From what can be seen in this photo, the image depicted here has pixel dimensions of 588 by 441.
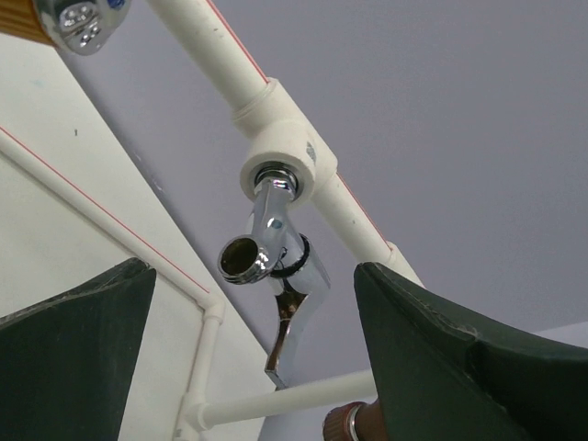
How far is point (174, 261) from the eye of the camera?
0.649 meters

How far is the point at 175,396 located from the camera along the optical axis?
548mm

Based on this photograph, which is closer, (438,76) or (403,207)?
(438,76)

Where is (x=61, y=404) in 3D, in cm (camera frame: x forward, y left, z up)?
(7.8, 4.8, -3.8)

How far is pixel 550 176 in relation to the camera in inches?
20.80

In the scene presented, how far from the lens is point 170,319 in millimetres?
594

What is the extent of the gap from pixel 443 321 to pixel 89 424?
86 millimetres

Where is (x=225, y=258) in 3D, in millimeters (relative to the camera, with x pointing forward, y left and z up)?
(151, 26, -15)

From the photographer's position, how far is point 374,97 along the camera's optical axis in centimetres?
53.0

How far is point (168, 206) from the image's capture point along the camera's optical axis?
68.1 cm

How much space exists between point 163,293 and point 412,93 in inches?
17.99

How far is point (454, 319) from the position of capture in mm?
91

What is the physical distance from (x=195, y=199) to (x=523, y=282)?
0.517 meters

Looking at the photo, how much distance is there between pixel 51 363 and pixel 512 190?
58.1 cm

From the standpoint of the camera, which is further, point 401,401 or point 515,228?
point 515,228

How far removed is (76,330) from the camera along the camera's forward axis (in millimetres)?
84

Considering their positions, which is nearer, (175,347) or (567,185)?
(567,185)

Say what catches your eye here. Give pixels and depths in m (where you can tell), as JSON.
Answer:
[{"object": "tee fitting", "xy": [281, 152], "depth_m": 0.185}, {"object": "chrome faucet", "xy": [277, 262]}]
